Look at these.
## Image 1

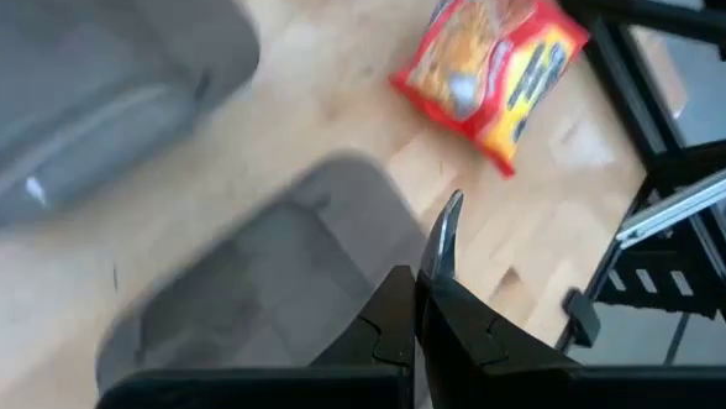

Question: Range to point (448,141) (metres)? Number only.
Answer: 0.319

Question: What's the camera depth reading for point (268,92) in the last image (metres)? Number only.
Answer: 0.251

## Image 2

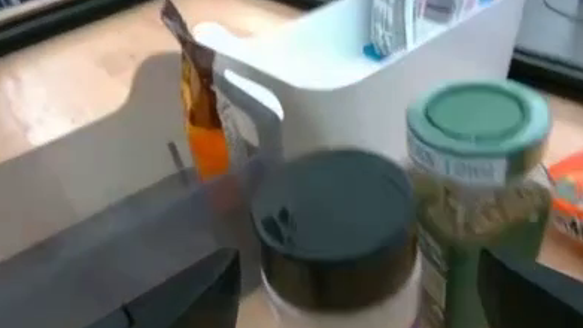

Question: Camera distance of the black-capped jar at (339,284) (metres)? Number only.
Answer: 0.119

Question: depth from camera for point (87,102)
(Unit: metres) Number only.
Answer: 0.449

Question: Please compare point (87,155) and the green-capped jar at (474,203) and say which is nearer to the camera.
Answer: green-capped jar at (474,203)

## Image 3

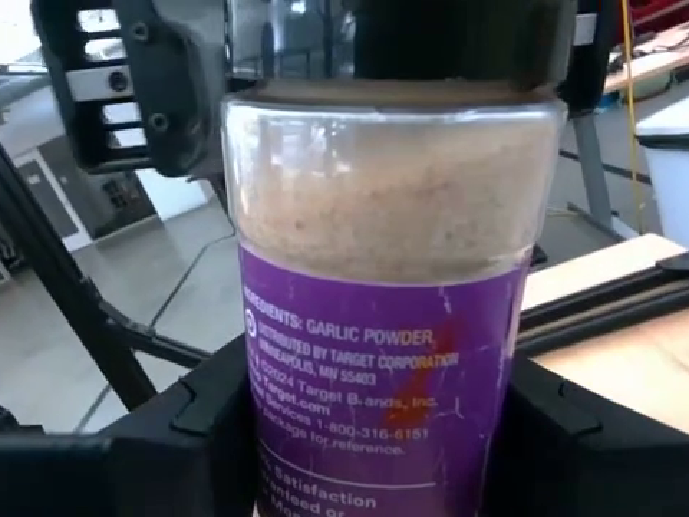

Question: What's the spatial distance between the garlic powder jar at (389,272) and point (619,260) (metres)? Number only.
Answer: 0.737

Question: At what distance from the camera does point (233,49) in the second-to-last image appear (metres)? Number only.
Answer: 0.327

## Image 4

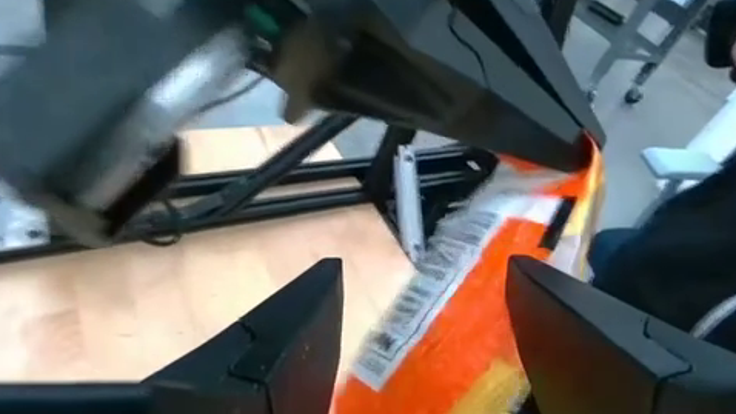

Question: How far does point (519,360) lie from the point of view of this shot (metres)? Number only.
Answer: 0.111

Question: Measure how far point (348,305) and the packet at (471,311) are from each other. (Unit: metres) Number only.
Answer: 0.467

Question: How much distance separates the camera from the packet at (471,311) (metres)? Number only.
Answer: 0.115

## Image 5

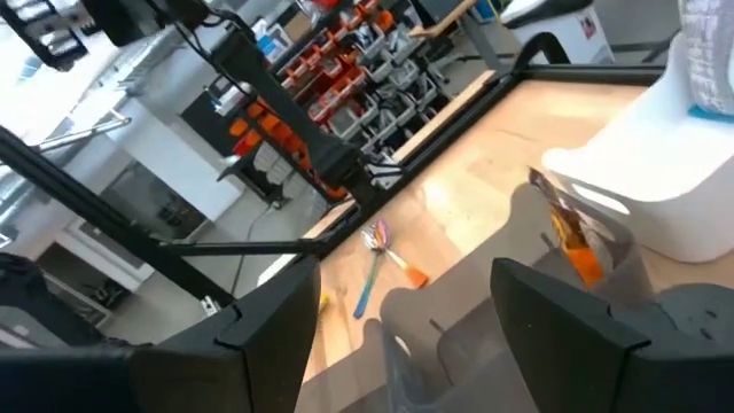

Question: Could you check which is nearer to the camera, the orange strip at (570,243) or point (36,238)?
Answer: orange strip at (570,243)

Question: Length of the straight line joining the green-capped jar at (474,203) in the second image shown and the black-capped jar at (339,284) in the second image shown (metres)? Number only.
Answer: 0.060

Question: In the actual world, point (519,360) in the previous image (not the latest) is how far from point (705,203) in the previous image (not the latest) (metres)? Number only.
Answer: 0.784

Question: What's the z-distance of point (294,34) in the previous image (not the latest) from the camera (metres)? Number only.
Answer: 0.099

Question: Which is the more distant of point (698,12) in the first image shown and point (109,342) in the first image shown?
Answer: point (698,12) in the first image shown

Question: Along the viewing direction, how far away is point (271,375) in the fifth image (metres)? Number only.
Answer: 0.069

